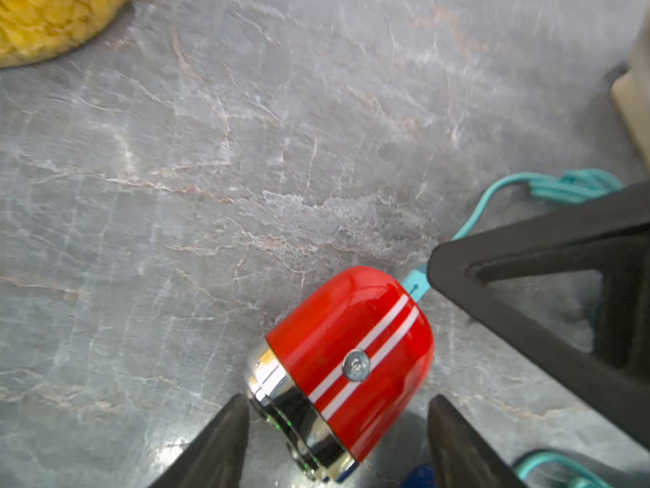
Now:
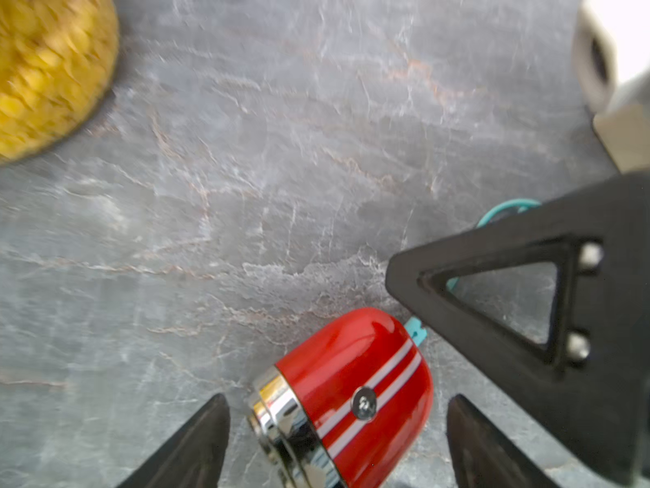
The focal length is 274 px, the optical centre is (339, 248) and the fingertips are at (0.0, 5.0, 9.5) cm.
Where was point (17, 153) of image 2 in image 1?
[33, 51]
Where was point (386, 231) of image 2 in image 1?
[407, 174]
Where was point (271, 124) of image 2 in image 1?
[295, 56]
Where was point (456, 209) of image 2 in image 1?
[475, 158]
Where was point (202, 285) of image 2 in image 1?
[221, 207]
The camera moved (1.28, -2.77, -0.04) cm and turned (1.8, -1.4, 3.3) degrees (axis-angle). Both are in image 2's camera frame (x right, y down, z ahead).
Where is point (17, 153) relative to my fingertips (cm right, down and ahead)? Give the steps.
Match in image 1: (33, 51)
Lens distortion: small, but non-square pixels can throw off triangulation
Depth by eye ≈ 12.3 cm
Right of the camera ≈ -14.5 cm
Down from the camera ≈ -4.0 cm
Offset = (right, down, depth) - fingertips = (-14.5, -4.0, 12.3) - (0.0, 5.0, 9.5) = (-14.5, -9.0, 2.8) cm
If I closed now, would that point be between the fingertips? no
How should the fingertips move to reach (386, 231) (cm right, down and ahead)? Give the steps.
Match in image 1: (407, 174)
Lens distortion: small
Corrected for the turn = (407, 174) rotated by (-1.8, 1.4, -3.3) degrees = (409, 179)
Disparity in y = 179 - 231 = -52 px
Pixels from centre = 179 - 248 = -69 px
Depth = (focal length · move down - pixels from centre · move ahead) / disparity = (274 · (-2.77) - (-69) · (-0.04)) / (-52) = (-758.98 - 2.76) / (-52) = -761.74 / (-52) = 14.6 cm
Right of the camera = (x - centre x) · depth / focal length = (386 - 339) · 14.6 / 274 = 2.5 cm
Down from the camera = (y - centre y) · depth / focal length = (231 - 248) · 14.6 / 274 = -0.9 cm
Offset = (right, down, depth) - fingertips = (2.5, -0.9, 14.6) - (0.0, 5.0, 9.5) = (2.5, -5.9, 5.1) cm
If I closed now, would that point be between the fingertips? no
